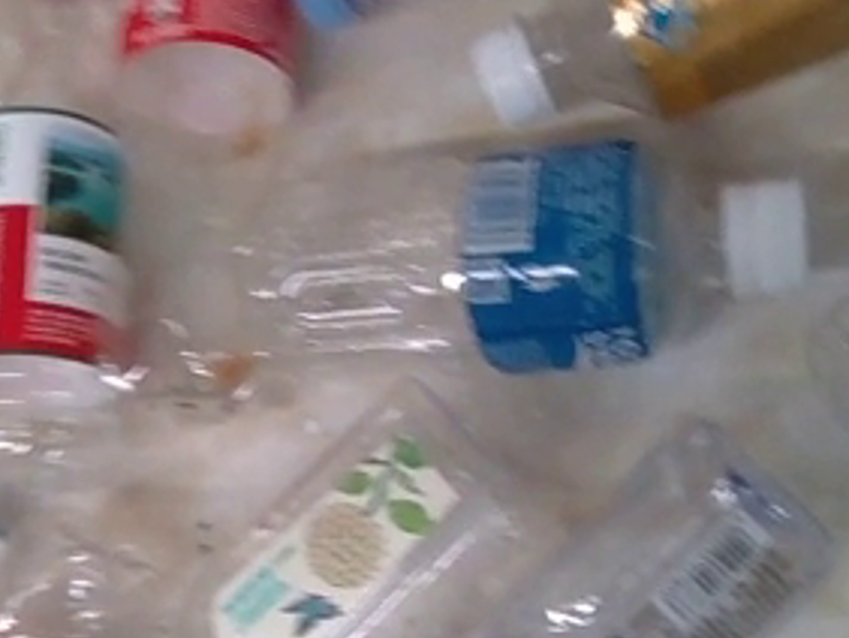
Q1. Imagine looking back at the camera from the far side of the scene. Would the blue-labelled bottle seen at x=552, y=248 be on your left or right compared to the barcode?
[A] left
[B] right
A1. [B]

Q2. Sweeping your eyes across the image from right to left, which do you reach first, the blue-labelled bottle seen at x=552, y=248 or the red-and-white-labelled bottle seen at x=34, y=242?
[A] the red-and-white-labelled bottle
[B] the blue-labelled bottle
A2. [B]

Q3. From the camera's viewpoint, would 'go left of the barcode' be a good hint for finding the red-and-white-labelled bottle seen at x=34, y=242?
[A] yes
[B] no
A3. [A]

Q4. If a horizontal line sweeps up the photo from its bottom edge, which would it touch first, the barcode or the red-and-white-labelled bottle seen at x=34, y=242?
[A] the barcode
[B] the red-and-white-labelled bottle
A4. [A]

